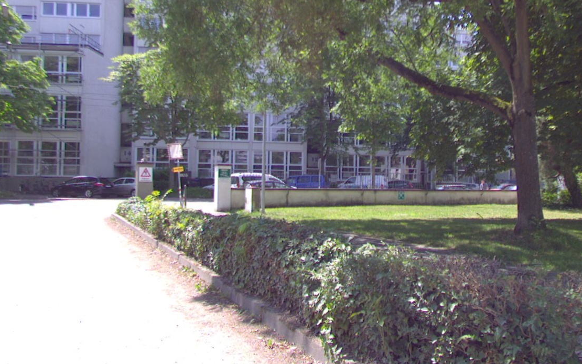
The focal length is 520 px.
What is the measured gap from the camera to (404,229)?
12.7 m

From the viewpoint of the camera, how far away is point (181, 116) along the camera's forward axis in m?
39.5

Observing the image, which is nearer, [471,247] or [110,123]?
[471,247]

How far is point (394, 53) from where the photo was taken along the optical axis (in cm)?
1263

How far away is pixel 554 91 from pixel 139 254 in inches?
473

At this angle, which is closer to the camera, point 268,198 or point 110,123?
point 268,198

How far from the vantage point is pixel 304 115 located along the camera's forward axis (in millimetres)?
52956

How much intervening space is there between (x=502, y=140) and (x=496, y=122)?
27.9 inches

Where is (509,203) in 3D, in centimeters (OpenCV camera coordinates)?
(1230, 120, 2831)

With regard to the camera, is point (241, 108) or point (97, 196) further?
point (97, 196)

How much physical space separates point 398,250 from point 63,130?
4201cm

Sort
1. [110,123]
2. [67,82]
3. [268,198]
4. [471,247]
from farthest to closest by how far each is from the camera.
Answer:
1. [110,123]
2. [67,82]
3. [268,198]
4. [471,247]

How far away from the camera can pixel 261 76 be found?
16263 millimetres

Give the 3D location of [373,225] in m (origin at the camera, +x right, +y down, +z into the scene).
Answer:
(2.20, 1.13, 13.79)

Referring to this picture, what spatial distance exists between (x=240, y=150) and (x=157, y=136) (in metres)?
12.6

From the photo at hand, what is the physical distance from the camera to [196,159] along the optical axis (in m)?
53.5

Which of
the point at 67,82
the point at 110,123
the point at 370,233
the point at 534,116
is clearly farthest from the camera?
the point at 110,123

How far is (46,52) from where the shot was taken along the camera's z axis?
44.9m

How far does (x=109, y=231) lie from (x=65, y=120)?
3394 cm

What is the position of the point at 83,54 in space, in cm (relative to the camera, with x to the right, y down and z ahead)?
(-1693, -1026, 4486)

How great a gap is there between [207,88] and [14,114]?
30600 mm

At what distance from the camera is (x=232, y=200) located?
2169 centimetres

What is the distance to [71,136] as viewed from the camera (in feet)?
148
